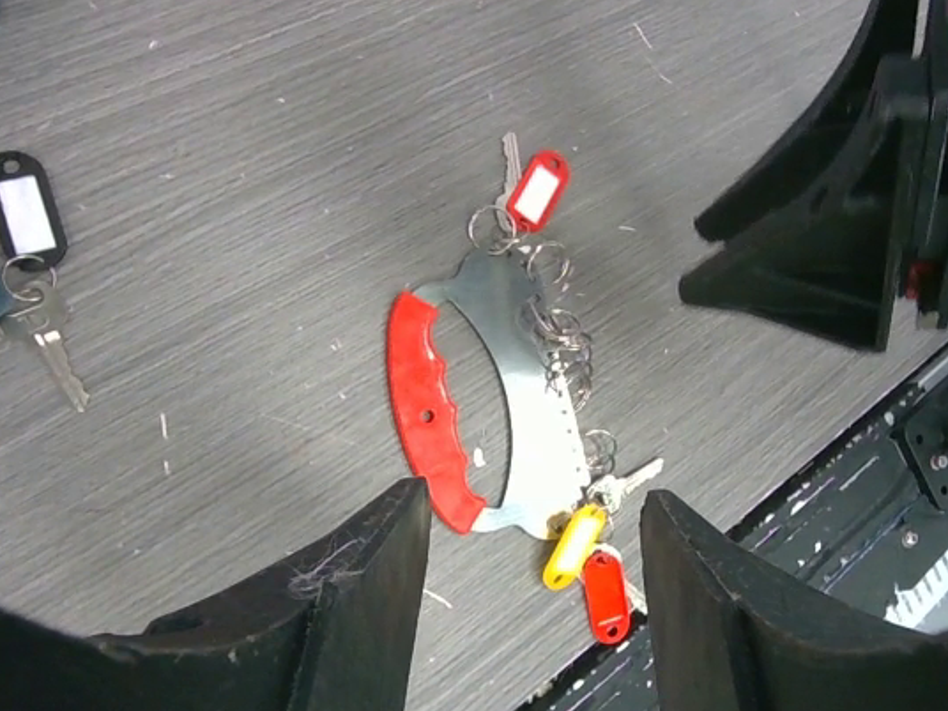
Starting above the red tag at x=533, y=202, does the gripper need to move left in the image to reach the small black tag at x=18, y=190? Yes
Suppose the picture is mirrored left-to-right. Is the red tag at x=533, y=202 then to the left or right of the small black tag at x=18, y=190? Left
